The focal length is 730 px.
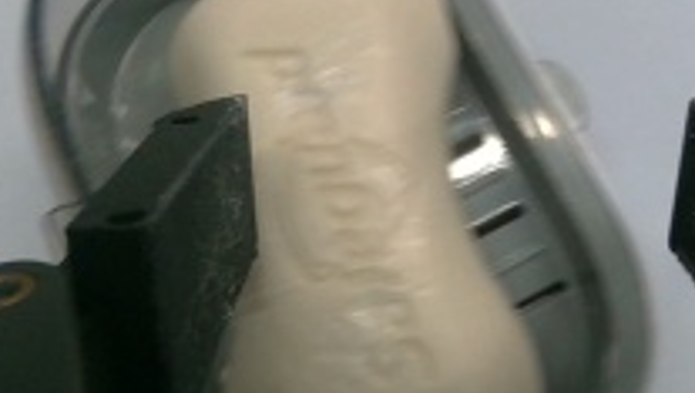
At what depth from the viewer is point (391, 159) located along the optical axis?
0.338ft

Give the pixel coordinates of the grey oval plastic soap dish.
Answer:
(599, 270)

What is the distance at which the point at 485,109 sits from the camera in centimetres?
13.5

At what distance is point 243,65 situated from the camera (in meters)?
0.110

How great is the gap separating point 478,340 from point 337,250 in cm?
2.3

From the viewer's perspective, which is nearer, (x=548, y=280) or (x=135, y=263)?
(x=135, y=263)

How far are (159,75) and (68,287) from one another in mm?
81

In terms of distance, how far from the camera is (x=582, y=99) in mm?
180

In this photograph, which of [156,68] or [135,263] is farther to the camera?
[156,68]

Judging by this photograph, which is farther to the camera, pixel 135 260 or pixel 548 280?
pixel 548 280

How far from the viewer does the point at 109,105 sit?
0.147 meters

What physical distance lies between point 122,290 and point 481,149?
0.254 ft

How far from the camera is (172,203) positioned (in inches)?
3.03

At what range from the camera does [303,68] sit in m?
0.107

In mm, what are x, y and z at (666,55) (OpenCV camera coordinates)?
(84, -37, 182)

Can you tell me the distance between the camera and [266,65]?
108mm

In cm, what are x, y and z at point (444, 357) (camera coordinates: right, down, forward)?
(1.4, 2.2, 10.1)

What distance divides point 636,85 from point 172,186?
141 millimetres
